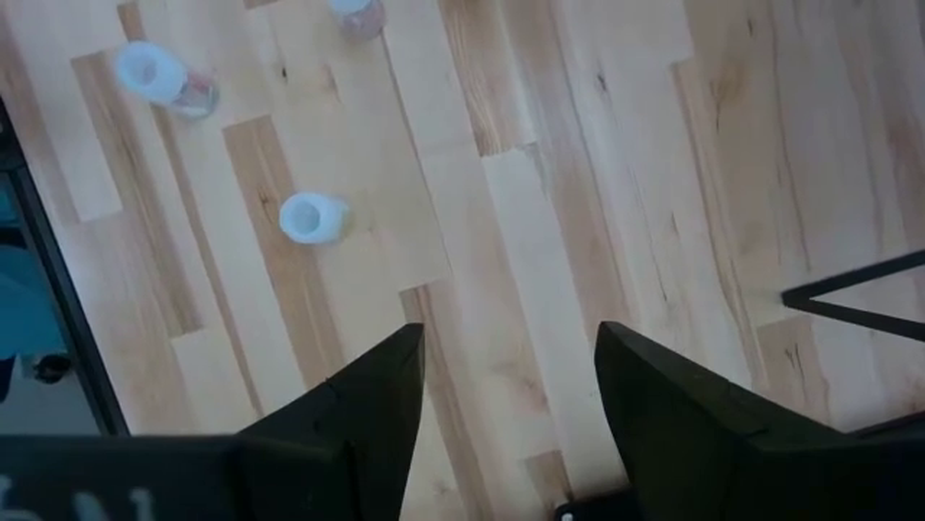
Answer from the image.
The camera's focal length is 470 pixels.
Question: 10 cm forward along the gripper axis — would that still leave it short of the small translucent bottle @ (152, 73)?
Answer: Yes

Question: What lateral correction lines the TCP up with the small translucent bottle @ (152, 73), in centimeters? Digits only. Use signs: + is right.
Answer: -20.4

